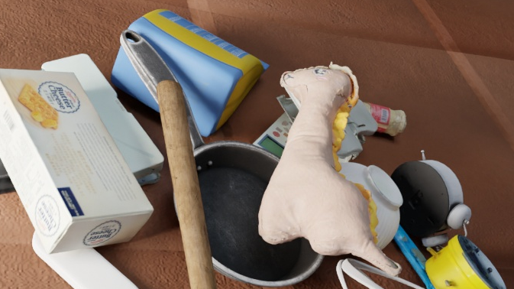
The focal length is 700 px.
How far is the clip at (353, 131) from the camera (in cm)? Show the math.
Edges: (280, 95), (357, 156)
Physical span ~ 12.9 cm
Span in the image = sqrt((357 - 280)**2 + (156 - 95)**2) = 98 px
Distance from the camera = focal length * physical span / span in the image = 700 * 12.9 / 98 = 92.1 cm
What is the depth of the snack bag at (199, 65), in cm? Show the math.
Edges: (127, 27), (248, 92)
Physical span ~ 18.6 cm
Span in the image = sqrt((248 - 127)**2 + (92 - 27)**2) = 137 px
Distance from the camera = focal length * physical span / span in the image = 700 * 18.6 / 137 = 95.0 cm
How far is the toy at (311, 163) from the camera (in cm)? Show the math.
Edges: (343, 66), (393, 276)
Physical span ~ 24.3 cm
Span in the image = sqrt((393 - 343)**2 + (276 - 66)**2) = 216 px
Distance from the camera = focal length * physical span / span in the image = 700 * 24.3 / 216 = 78.8 cm
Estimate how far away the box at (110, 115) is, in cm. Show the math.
Edges: (56, 59), (159, 178)
Physical span ~ 18.7 cm
Span in the image = sqrt((159 - 56)**2 + (178 - 59)**2) = 157 px
Distance from the camera = focal length * physical span / span in the image = 700 * 18.7 / 157 = 83.4 cm
